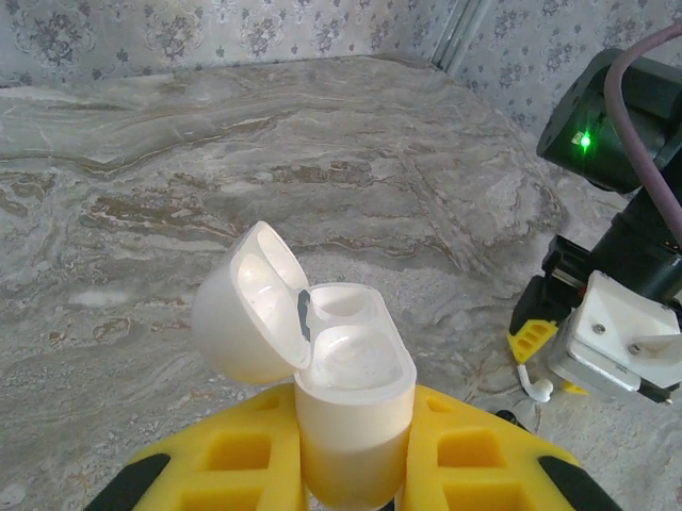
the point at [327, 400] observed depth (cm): 6.4
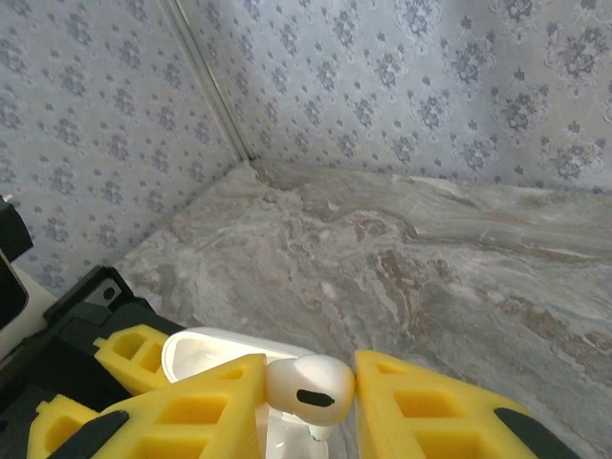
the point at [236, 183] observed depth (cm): 79.7
